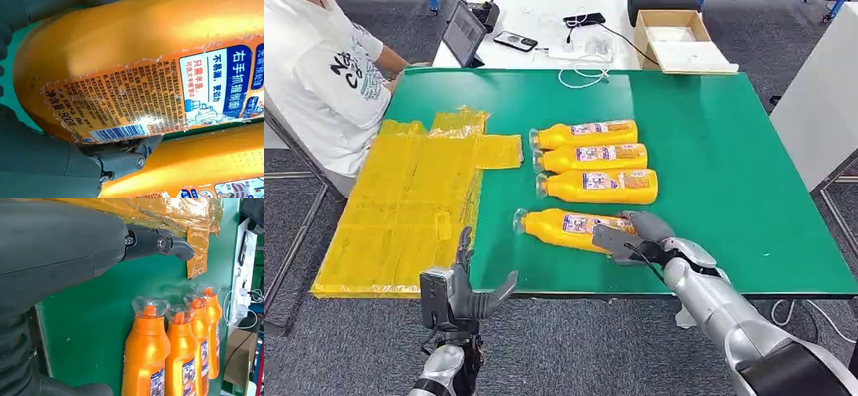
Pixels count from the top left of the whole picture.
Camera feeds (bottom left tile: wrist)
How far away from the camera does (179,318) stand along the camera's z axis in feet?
1.10

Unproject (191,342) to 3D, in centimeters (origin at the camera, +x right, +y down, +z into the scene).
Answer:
(11.6, 8.9, 33.8)

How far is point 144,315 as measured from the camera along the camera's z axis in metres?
0.28

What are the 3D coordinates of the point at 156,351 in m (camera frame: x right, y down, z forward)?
(0.037, 0.083, 0.268)

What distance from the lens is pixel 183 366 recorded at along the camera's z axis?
0.33m

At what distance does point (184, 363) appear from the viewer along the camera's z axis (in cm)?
33.3

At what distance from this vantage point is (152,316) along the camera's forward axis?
0.897 ft

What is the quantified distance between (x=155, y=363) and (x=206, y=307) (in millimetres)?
256

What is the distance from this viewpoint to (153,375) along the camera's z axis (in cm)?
27.0

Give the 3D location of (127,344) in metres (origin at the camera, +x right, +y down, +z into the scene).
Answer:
(-0.007, 0.077, 0.284)

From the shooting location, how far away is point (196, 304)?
402 mm

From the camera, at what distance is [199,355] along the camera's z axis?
394 millimetres

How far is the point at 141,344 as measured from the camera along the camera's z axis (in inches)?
10.60

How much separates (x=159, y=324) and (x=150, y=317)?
1.8 centimetres
